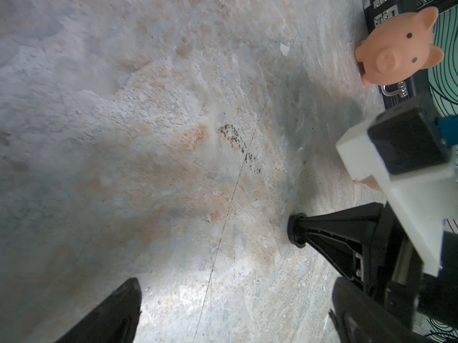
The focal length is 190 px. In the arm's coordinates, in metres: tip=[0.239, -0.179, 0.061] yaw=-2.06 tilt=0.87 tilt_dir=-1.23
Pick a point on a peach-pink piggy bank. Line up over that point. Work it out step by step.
Peach-pink piggy bank: pixel (397, 50)
Spot straight below the gripper: (188, 259)
Gap right in the image ~ 0.330 m
Gap up in the image ~ 0.271 m
Image right, in the arm's axes = (cos(yaw), sin(yaw)) = (cos(-2.06), sin(-2.06)) = (-0.470, -0.883)
Image up, in the arm's axes = (-sin(yaw), cos(yaw)) = (0.883, -0.470)
Move = gap right * image right + gap up * image up = 0.330 * (-0.470, -0.883) + 0.271 * (0.883, -0.470) = (0.084, -0.419) m
New position = tip + move = (0.239, -0.179) + (0.084, -0.419) = (0.323, -0.598) m
Length of the move = sqrt(0.084**2 + (-0.419)**2) = 0.427 m
Lined up to begin with (within 0.02 m)? 0.427 >= 0.02, so no
